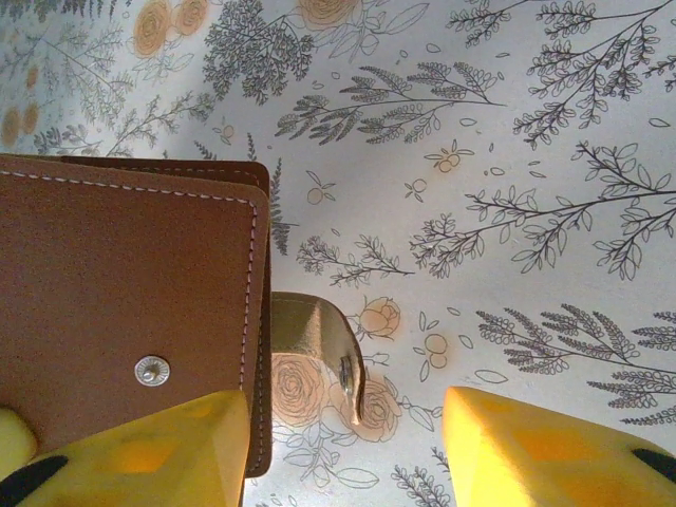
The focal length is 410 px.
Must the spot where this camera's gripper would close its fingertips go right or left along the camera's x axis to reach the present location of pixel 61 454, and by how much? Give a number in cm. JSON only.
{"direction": "left", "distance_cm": 4.6}

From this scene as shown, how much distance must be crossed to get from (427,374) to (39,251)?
0.440 ft

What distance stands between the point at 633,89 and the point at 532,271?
68 mm

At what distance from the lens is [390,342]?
0.566 feet

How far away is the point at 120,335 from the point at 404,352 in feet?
0.347

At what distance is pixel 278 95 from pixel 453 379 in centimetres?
16.1

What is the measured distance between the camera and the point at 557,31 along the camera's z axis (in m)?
0.147

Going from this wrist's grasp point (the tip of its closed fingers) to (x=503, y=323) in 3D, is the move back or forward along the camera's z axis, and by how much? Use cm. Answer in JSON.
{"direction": "forward", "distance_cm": 5.7}

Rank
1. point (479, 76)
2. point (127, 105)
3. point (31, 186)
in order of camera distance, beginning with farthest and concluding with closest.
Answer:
point (127, 105) > point (479, 76) > point (31, 186)

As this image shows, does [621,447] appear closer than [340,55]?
Yes

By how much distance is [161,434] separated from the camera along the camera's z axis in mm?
72

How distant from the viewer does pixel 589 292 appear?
0.448 feet

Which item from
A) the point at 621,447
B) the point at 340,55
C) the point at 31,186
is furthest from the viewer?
the point at 340,55

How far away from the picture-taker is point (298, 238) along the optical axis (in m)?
0.201

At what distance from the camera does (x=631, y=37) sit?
135 millimetres

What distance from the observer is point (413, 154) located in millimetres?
172

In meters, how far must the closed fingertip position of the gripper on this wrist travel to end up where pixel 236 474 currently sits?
0.027

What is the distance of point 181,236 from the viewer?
100mm

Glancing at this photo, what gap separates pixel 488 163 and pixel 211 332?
0.380 feet

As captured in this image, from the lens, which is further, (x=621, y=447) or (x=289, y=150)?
(x=289, y=150)

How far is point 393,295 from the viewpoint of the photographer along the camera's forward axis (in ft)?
0.568

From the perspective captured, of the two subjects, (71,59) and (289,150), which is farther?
(71,59)

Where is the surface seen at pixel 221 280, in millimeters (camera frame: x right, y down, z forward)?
(-30, 7, 104)

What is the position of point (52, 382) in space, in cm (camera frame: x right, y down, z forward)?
(-7.7, 3.4, 10.8)

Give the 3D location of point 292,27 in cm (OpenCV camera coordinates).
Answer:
(-2.5, -11.6, 21.2)

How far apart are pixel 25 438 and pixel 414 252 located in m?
0.139

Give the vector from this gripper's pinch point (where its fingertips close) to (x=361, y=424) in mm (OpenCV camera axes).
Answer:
(8, 38, 84)
